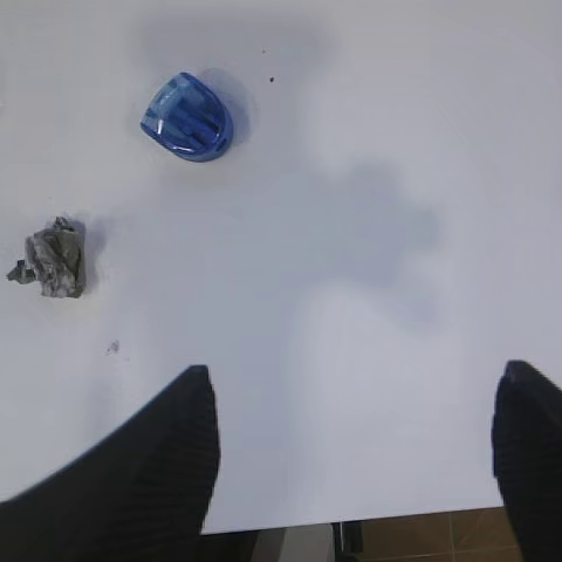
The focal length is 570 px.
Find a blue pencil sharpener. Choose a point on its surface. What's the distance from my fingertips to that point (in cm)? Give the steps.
Where the fingertips would meet: pixel (351, 379), depth ≈ 12.1 cm
Blue pencil sharpener: pixel (186, 117), depth ≈ 28.1 cm
Forward = object depth − fingertip depth = 28.1 − 12.1 = 16.0 cm
Right of the fingertips ≈ -8.2 cm
Down from the fingertips ≈ -9.4 cm
Total distance = √(forward² + right² + down²) = √(16.0² + (-8.2)² + (-9.4)²) = 20.3 cm
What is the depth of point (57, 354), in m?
0.292
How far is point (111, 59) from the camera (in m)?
0.297
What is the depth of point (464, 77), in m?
0.295
